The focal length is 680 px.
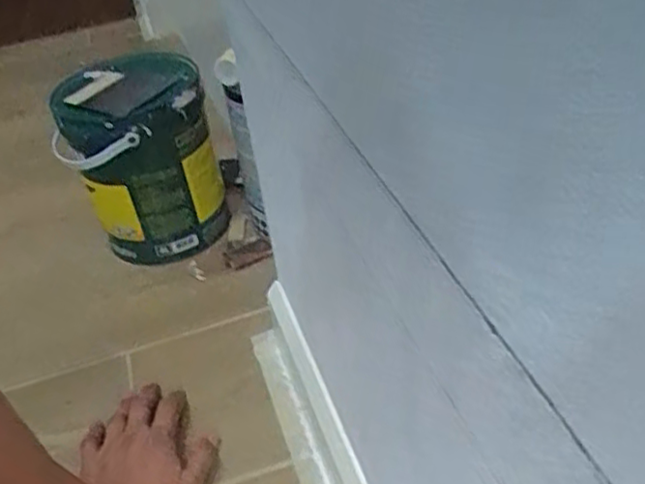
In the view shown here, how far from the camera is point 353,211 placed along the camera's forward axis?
0.311 metres

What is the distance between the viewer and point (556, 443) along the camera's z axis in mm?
160

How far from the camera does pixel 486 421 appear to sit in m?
0.202

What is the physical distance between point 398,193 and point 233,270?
63.9 centimetres

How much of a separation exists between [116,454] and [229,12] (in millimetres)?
389

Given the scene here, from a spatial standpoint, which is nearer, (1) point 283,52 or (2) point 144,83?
(1) point 283,52

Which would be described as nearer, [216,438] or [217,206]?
[216,438]

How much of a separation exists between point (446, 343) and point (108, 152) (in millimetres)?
645

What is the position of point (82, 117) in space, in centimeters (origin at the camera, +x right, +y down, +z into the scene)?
(-28.0, -14.5, 79.4)

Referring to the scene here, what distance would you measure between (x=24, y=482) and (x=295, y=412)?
277mm

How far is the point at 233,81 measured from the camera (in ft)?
2.594

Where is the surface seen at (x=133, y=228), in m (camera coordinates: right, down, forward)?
(-0.233, -0.016, 0.840)

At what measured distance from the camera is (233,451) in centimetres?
61.8

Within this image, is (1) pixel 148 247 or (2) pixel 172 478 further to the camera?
(1) pixel 148 247

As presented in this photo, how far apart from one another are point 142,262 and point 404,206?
690 millimetres

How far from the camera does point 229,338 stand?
0.747 m

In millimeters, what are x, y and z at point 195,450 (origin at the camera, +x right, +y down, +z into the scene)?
(-115, 190, 619)

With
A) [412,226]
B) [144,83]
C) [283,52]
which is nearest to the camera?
[412,226]

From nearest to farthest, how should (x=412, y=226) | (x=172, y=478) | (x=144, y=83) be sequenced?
(x=412, y=226) → (x=172, y=478) → (x=144, y=83)

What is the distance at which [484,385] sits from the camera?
0.194m

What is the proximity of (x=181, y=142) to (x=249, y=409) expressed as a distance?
33.6 cm

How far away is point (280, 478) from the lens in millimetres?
595

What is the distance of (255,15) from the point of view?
41.1 cm
